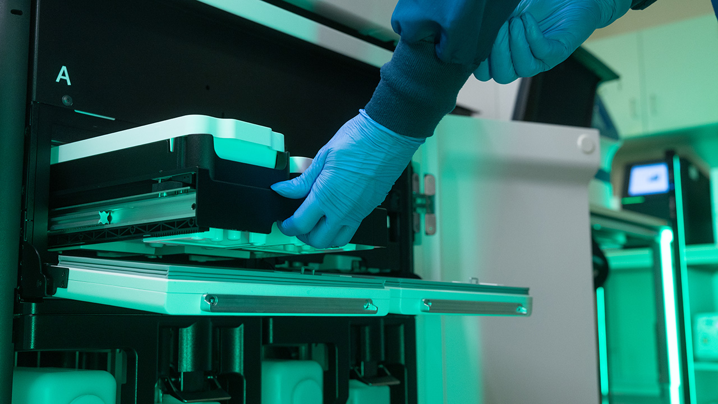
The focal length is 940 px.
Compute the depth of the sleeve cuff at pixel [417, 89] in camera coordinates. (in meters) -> The depth is 0.865 metres.
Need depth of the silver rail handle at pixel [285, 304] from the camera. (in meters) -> Around 0.800 metres.
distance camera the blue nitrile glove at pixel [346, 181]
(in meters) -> About 0.877 metres.
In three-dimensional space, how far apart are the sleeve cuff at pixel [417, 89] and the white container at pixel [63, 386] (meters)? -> 0.417 metres or so.
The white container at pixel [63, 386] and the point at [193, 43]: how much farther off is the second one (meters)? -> I'd say 0.182 metres.
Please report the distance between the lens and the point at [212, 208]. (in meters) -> 0.761 metres.
